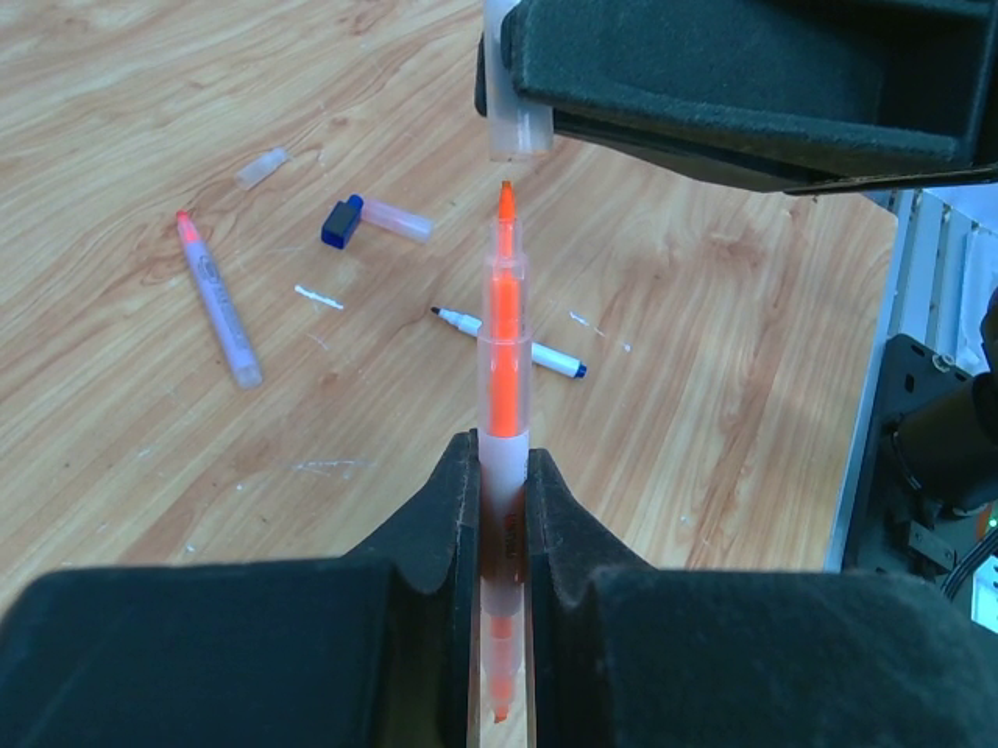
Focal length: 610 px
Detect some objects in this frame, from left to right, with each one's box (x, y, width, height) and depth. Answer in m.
1. pink highlighter: [176, 210, 88, 180]; 0.270 m
2. clear plastic cap: [235, 148, 53, 42]; 0.331 m
3. dark blue eraser: [321, 195, 42, 54]; 0.320 m
4. clear plastic cap: [362, 198, 72, 45]; 0.338 m
5. clear plastic cap: [477, 220, 55, 218]; 0.103 m
6. clear plastic cap: [483, 0, 71, 161]; 0.090 m

